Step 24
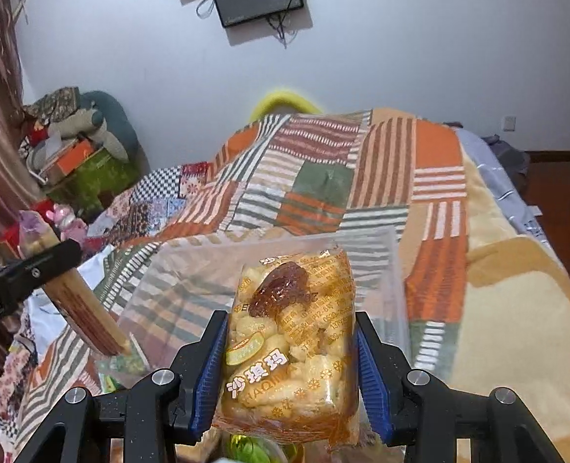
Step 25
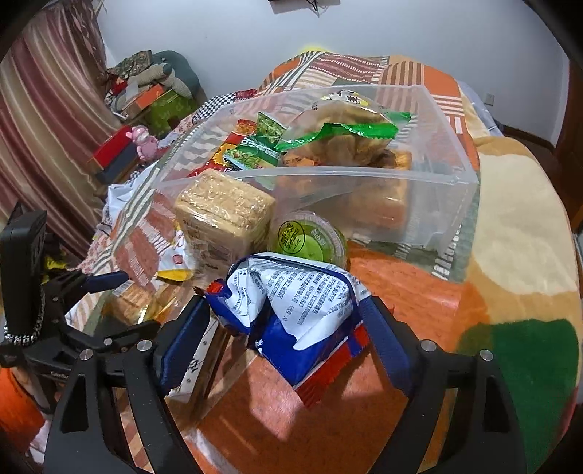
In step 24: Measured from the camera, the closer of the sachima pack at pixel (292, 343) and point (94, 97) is the sachima pack at pixel (292, 343).
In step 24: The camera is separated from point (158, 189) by 102.5cm.
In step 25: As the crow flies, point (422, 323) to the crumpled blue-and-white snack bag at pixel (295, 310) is 8.8cm.
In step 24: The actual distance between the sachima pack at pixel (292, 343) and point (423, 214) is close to 41.9cm.
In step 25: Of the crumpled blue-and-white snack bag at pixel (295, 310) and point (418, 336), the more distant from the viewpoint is point (418, 336).
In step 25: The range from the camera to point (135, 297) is 16.7cm.
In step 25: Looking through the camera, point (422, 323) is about 11.4cm away.
